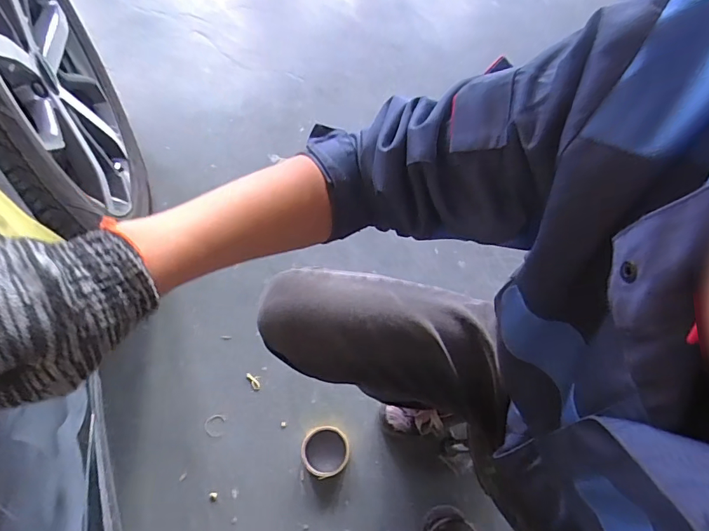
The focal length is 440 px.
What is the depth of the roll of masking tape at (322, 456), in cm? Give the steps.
Endpoints: (324, 425), (324, 479)
True span ≈ 10.1 cm
Span in the image = 479 - 425 = 54 px
Depth = focal length × true span / span in the image = 440 × 10.1 / 54 = 82.3 cm
